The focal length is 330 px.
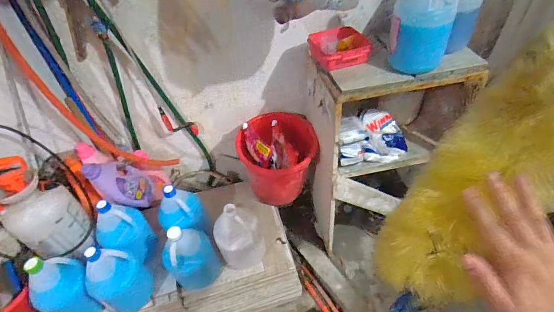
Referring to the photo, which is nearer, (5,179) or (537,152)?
(537,152)

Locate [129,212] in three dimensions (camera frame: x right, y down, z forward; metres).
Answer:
(-0.486, 0.186, 1.085)

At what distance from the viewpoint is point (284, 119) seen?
4.121ft

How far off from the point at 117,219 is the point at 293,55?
0.800 meters

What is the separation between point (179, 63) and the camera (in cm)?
110.2

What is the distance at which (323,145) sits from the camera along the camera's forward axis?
1.142m

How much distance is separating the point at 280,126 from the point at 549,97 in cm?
94.2

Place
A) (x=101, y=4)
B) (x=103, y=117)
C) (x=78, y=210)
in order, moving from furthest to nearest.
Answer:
1. (x=103, y=117)
2. (x=78, y=210)
3. (x=101, y=4)

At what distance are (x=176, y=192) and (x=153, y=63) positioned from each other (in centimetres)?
42.7

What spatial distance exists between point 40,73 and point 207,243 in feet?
2.287

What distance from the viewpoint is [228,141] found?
1.372 metres

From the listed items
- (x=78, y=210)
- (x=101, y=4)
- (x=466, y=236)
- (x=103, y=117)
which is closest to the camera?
(x=466, y=236)

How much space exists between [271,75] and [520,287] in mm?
1012

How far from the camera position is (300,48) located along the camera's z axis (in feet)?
3.718

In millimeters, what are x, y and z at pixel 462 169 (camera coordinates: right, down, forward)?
(217, 16, 385)

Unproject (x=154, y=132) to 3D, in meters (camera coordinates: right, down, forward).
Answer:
(-0.460, -0.086, 1.232)

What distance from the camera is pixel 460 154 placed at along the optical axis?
0.398 m

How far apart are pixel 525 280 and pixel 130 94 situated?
113.2cm

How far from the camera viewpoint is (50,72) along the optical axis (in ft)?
3.129

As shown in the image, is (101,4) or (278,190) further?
(278,190)

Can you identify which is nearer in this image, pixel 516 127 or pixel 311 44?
pixel 516 127

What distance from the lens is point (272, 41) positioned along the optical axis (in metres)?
1.115

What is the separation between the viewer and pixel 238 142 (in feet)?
3.940
